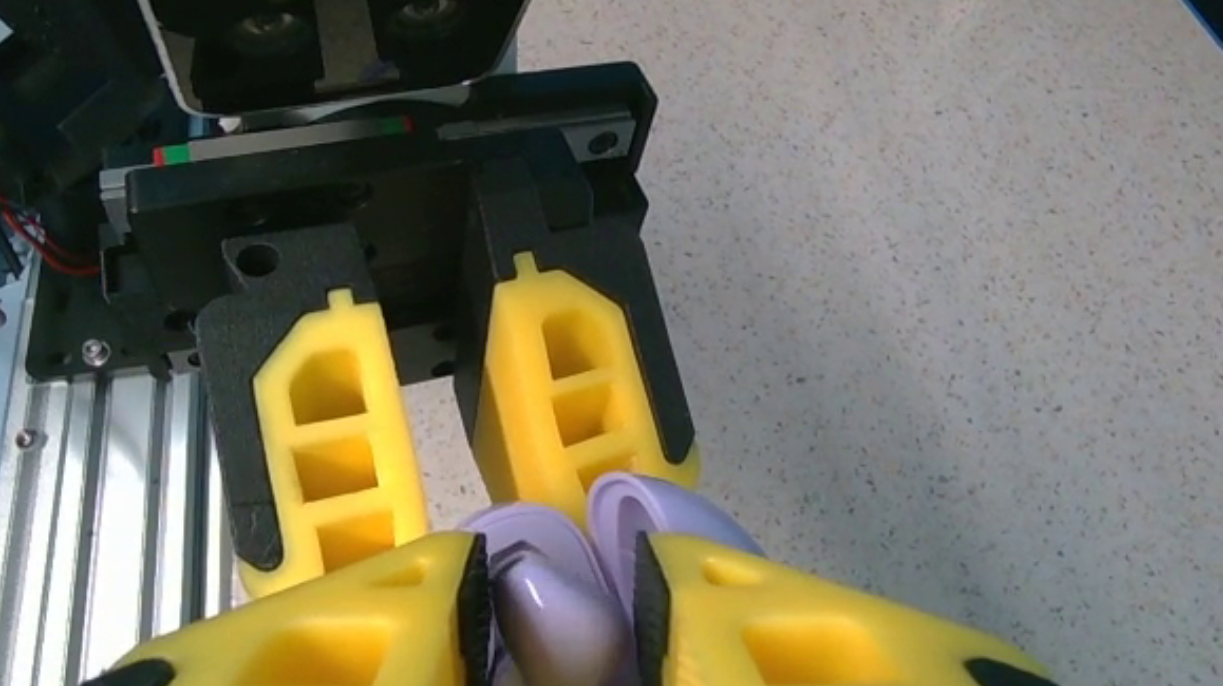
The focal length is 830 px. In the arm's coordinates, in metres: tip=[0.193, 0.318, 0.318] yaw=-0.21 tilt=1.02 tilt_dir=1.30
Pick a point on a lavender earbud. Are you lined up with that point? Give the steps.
Lavender earbud: pixel (560, 634)
Going straight down, the gripper lands at: (559, 581)
Offset right in the image ≈ 0.000 m
Offset up in the image ≈ -0.006 m
Image right, in the arm's axes = (cos(yaw), sin(yaw)) = (cos(-0.21), sin(-0.21)) = (0.978, -0.208)
Image up, in the arm's axes = (-sin(yaw), cos(yaw)) = (0.208, 0.978)
Move = offset right * image right + offset up * image up = 0.000 * (0.978, -0.208) + (-0.006) * (0.208, 0.978) = (-0.001, -0.006) m
New position = tip + move = (0.193, 0.318) + (-0.001, -0.006) = (0.192, 0.312) m
Length of the move = sqrt((-0.001)^2 + (-0.006)^2) = 0.006 m
Lined up (within 0.02 m)? 0.006 < 0.02, so yes
